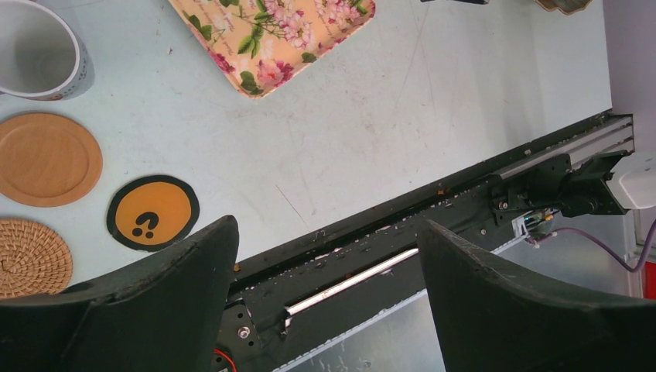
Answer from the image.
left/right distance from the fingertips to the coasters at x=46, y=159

10.6 inches left

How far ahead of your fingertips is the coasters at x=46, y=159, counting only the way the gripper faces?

approximately 5.5 inches

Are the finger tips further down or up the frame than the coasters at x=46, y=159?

down

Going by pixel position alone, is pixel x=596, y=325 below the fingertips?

yes

